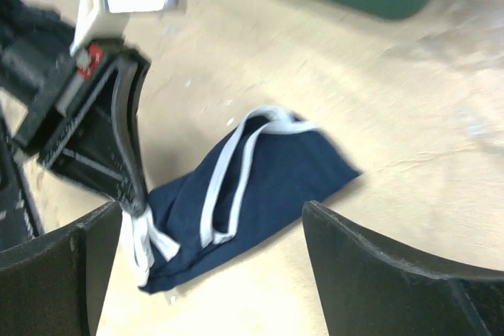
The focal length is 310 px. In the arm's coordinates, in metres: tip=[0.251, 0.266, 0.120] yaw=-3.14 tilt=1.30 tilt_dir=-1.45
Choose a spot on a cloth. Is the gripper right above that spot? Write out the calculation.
Cloth: at (273, 167)
Going straight down, the gripper lands at: (265, 242)
Offset right in the image ~ 0.011 m
Offset up in the image ~ 0.059 m
Image right, in the arm's axes = (cos(yaw), sin(yaw)) = (cos(-3.14), sin(-3.14)) = (-1.000, -0.002)
Image up, in the arm's axes = (-sin(yaw), cos(yaw)) = (0.002, -1.000)
Move = offset right * image right + offset up * image up = 0.011 * (-1.000, -0.002) + 0.059 * (0.002, -1.000) = (-0.011, -0.059) m
Target = tip + move = (0.251, 0.266) + (-0.011, -0.059) = (0.240, 0.207) m
Distance to move = sqrt((-0.011)**2 + (-0.059)**2) = 0.060 m
Lined up (within 0.02 m)? 0.060 >= 0.02, so no
